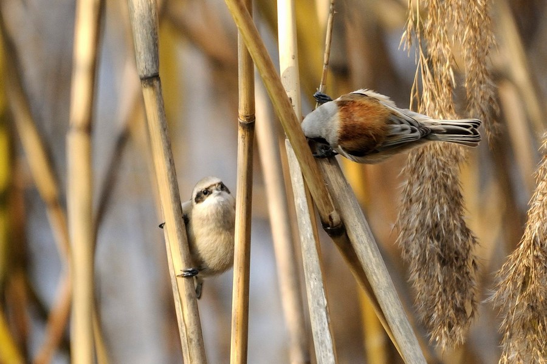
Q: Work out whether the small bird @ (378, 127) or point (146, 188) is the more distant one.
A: Point (146, 188) is the farther one.
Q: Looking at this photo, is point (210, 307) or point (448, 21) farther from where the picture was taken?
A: I think point (210, 307).
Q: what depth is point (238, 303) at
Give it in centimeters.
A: The camera is 37.3 cm from point (238, 303).
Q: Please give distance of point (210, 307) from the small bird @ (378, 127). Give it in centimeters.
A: Approximately 24.2 cm.
